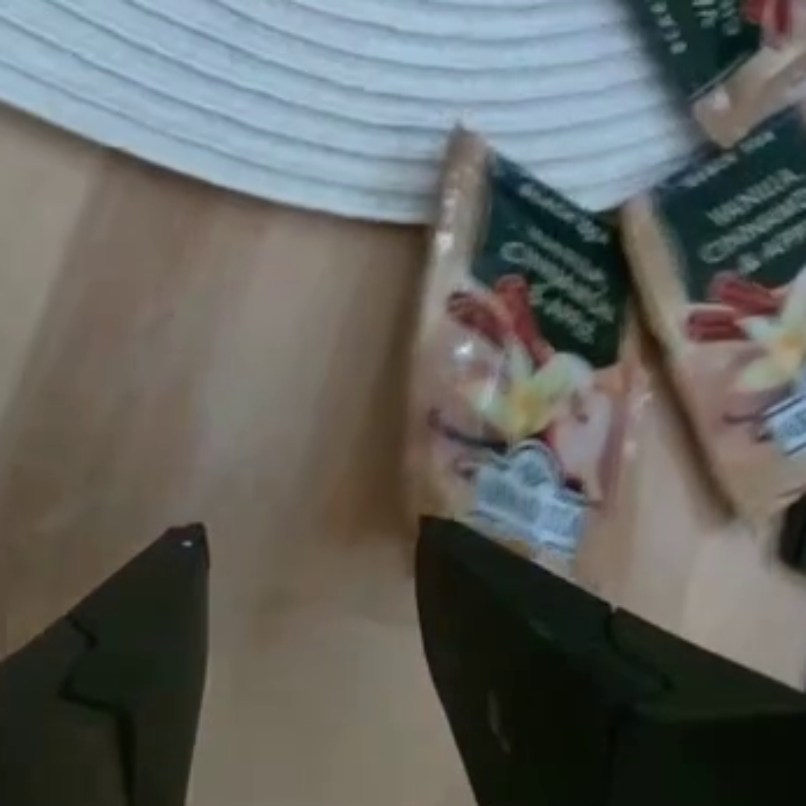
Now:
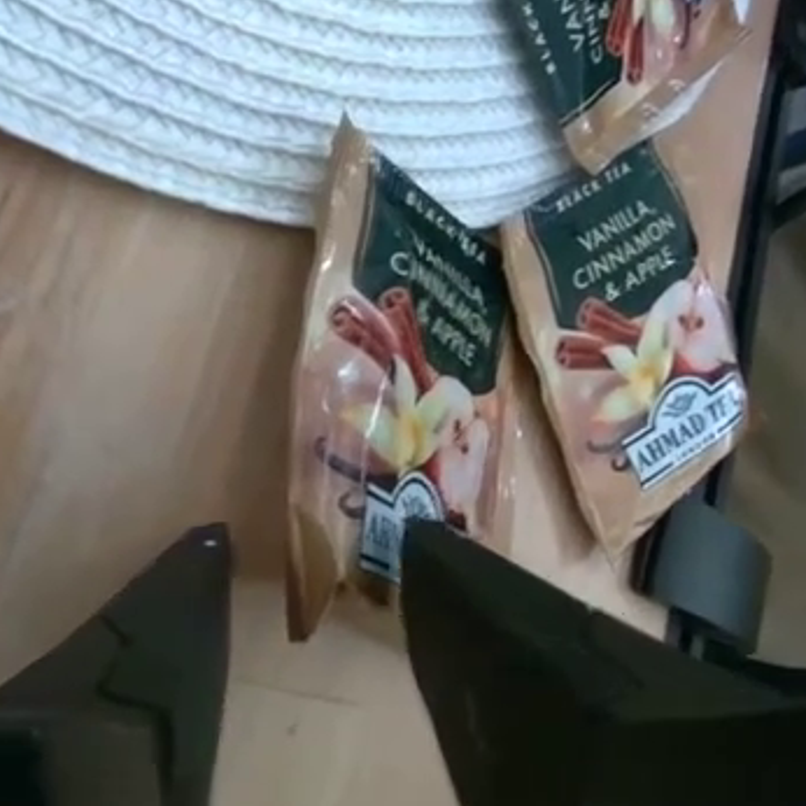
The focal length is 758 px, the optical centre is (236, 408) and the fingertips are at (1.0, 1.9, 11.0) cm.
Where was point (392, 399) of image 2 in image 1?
[507, 374]
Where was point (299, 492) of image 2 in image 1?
[414, 457]
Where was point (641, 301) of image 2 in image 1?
[784, 271]
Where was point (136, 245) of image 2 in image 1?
[273, 251]
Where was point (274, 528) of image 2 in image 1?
[392, 488]
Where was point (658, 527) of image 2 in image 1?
out of view
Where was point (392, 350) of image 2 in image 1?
[507, 331]
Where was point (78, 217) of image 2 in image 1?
[225, 232]
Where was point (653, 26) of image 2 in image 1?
out of view
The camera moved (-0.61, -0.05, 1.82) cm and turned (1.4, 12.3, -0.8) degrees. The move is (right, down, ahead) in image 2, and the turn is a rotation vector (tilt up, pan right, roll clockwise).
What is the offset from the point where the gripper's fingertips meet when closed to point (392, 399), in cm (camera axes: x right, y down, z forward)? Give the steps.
Match in image 1: (507, 374)
Lens distortion: small
With the camera's turn undone = (507, 374) rotated by (-1.4, -12.3, 0.8) degrees = (334, 396)
Disparity in x = 334 - 392 = -58 px
Pixels from centre = 334 - 236 = 98 px
Depth = (focal length · move right - pixels from centre · move ahead) / disparity = (758 · (-0.61) - 98 · 1.82) / (-58) = (-462.38 - 178.36) / (-58) = -640.74 / (-58) = 11.0 cm
Right of the camera = (x - centre x) · depth / focal length = (392 - 236) · 11.0 / 758 = 2.3 cm
Down from the camera = (y - centre y) · depth / focal length = (399 - 408) · 11.0 / 758 = -0.1 cm
Offset = (right, down, depth) - fingertips = (2.3, -0.1, 11.0) - (1.0, 1.9, 11.0) = (1.3, -2.0, 0.0) cm
Between the fingers? no
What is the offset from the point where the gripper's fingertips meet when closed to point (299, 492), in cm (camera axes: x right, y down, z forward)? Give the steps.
Match in image 1: (414, 457)
Lens distortion: small
With the camera's turn undone = (414, 457) rotated by (-1.4, -12.3, 0.8) degrees = (247, 475)
Disparity in x = 247 - 299 = -52 px
Pixels from centre = 247 - 236 = 11 px
Depth = (focal length · move right - pixels from centre · move ahead) / disparity = (758 · (-0.61) - 11 · 1.82) / (-52) = (-462.38 - 20.02) / (-52) = -482.4 / (-52) = 9.3 cm
Right of the camera = (x - centre x) · depth / focal length = (299 - 236) · 9.3 / 758 = 0.8 cm
Down from the camera = (y - centre y) · depth / focal length = (492 - 408) · 9.3 / 758 = 1.0 cm
Offset = (right, down, depth) - fingertips = (0.8, 1.0, 9.3) - (1.0, 1.9, 11.0) = (-0.2, -0.9, -1.7) cm
Between the fingers? maybe
